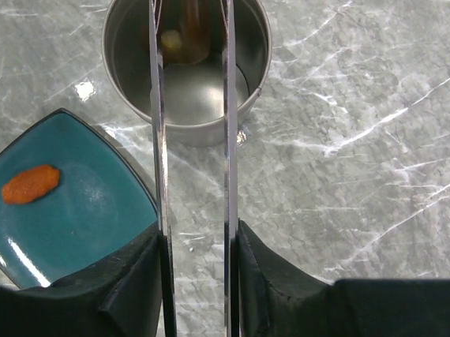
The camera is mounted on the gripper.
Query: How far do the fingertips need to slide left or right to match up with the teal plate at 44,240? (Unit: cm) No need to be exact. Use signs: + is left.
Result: 18
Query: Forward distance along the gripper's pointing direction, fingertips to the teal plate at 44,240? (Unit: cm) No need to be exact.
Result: 9
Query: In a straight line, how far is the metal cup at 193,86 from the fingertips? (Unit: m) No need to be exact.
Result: 0.22
